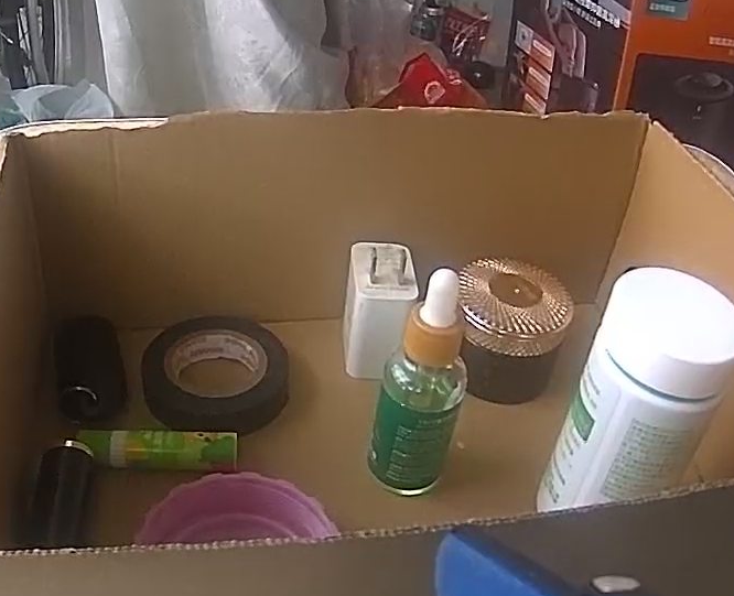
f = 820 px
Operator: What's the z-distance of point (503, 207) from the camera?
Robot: 412 millimetres.
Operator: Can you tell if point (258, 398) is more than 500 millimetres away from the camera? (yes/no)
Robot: No.
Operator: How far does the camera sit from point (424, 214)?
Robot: 405 millimetres.
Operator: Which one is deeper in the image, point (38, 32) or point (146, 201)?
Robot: Point (38, 32).
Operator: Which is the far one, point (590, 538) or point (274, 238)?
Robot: Point (274, 238).
